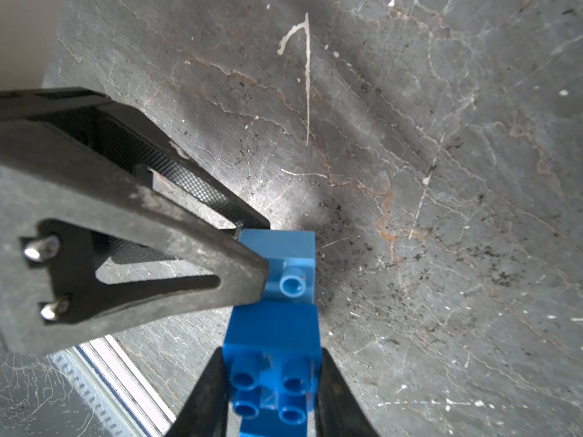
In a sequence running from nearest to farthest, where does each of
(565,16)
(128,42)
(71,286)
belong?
(71,286) < (565,16) < (128,42)

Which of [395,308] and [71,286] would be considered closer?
[71,286]

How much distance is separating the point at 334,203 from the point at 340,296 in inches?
2.65

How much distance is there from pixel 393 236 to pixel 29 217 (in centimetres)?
17.3

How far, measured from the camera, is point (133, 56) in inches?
6.95

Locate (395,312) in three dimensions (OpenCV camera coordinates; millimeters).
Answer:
(74, 63, 181)

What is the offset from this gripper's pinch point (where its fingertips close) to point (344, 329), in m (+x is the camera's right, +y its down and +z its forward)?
(0.047, 0.030, 0.100)

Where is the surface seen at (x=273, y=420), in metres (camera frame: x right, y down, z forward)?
(-0.007, 0.070, 0.091)

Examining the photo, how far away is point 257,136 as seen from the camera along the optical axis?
0.562 feet

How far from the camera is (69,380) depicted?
0.305 m

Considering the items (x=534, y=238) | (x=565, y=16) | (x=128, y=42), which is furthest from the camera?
(x=128, y=42)

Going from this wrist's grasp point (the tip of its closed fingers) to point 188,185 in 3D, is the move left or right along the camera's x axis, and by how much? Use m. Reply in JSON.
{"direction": "left", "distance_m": 0.037}

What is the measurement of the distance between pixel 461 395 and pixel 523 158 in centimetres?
15.7

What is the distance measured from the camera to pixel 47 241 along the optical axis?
0.196 ft

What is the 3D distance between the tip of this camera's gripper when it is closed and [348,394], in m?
0.033

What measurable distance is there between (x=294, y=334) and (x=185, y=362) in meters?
0.224

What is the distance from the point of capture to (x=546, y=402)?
0.174 meters

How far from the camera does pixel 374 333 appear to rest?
0.189 meters

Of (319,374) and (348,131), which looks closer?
(319,374)

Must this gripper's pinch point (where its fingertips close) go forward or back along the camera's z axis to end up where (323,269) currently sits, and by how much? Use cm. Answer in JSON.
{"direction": "forward", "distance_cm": 9.1}

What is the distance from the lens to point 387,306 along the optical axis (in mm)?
181

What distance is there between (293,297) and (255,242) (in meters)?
0.025

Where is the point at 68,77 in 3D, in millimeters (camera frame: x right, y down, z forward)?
(-189, -111, 194)

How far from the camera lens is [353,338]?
195mm

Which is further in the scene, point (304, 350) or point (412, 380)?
point (412, 380)

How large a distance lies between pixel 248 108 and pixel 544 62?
0.521ft

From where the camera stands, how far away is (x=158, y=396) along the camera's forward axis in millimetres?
273
